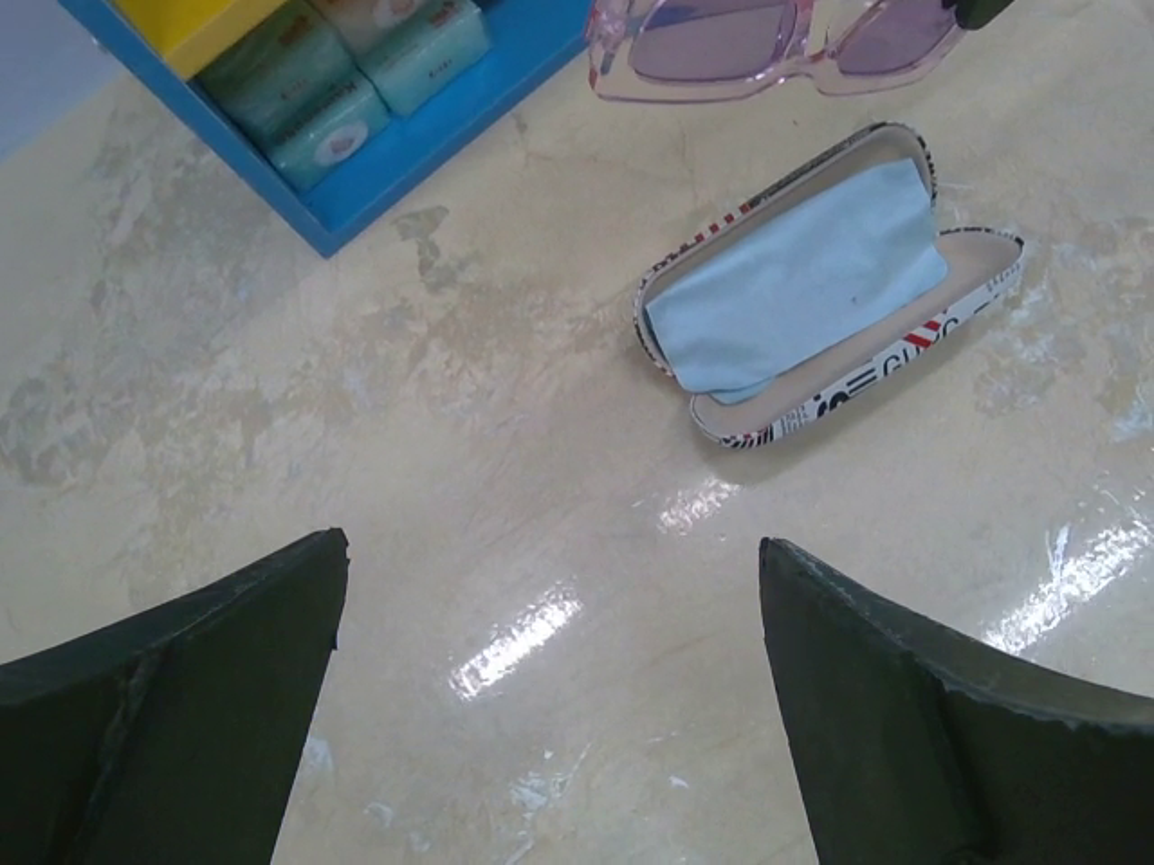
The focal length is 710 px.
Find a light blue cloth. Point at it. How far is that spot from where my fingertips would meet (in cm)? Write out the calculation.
Where the fingertips would meet: at (549, 554), depth: about 14.8 cm
Light blue cloth: at (842, 260), depth: about 33.1 cm
Forward = object depth - fingertip depth = 33.1 - 14.8 = 18.3 cm
Right of the fingertips: about 12.8 cm
Down from the fingertips: about -10.8 cm
Total distance = sqrt(forward^2 + right^2 + down^2) = sqrt(18.3^2 + 12.8^2 + (-10.8)^2) = 24.8 cm
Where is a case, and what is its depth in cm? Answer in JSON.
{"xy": [983, 256], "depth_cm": 31.8}
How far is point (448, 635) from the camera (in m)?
0.34
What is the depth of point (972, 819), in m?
0.07
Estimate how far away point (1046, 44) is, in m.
0.37
